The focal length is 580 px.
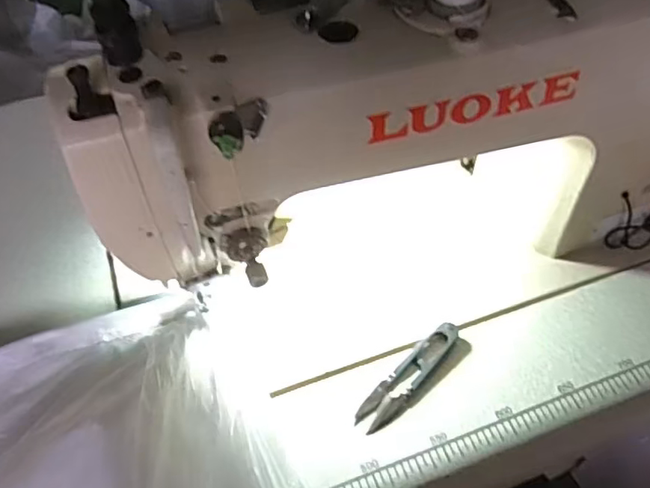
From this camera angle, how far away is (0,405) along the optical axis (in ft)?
1.318

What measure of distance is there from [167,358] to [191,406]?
0.037 meters

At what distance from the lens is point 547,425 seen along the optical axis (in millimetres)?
398

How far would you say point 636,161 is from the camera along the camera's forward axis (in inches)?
16.62

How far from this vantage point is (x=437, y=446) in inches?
15.31

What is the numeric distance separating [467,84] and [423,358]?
0.206m

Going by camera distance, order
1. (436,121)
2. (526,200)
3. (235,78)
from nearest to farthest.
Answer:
1. (235,78)
2. (436,121)
3. (526,200)

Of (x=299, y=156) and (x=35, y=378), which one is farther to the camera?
(x=35, y=378)

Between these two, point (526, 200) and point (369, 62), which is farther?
point (526, 200)

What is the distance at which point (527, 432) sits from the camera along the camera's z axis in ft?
1.291

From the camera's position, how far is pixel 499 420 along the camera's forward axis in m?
0.399

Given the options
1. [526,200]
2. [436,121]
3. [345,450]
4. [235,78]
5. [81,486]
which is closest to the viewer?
[235,78]

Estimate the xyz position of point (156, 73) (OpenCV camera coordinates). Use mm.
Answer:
(-82, -83, 281)

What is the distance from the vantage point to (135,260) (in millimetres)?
328

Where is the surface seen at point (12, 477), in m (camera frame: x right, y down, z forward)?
(-0.187, 0.139, 0.344)

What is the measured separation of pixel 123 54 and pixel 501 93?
0.199m

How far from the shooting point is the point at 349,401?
0.408m

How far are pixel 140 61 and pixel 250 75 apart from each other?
0.056 meters

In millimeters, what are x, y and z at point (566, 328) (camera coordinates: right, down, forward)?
(187, 66, 445)

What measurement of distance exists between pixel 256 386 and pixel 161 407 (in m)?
0.067

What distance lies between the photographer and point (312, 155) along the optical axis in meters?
0.310

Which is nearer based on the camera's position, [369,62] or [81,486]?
[369,62]

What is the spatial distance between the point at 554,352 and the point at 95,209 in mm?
336
